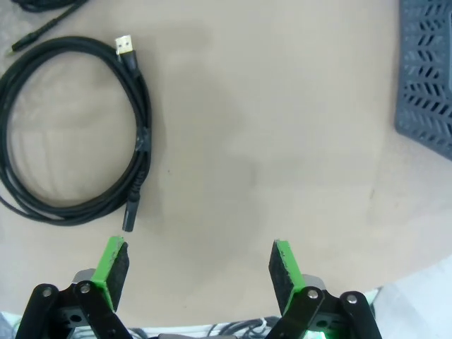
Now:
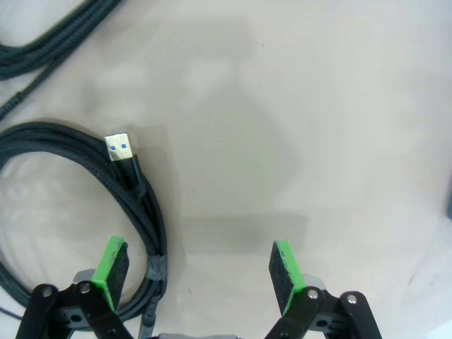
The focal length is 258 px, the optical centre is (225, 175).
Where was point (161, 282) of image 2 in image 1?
[146, 156]
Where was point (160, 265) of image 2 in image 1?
[146, 136]
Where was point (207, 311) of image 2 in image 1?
[184, 195]
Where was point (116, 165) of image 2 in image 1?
[121, 58]
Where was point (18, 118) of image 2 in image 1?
[50, 38]
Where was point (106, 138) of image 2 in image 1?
[116, 40]
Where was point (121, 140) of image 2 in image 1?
[126, 40]
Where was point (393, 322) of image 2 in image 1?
[364, 243]
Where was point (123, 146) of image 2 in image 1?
[127, 44]
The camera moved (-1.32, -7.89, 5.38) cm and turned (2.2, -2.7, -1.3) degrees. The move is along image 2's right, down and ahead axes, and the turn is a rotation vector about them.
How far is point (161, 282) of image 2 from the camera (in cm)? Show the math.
In image 1: (146, 156)
Lens distortion: too large to triangulate
Depth by eye ≈ 15.5 cm
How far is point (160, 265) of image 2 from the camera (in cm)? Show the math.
In image 1: (146, 136)
Lens distortion: too large to triangulate
Depth by eye ≈ 14.7 cm
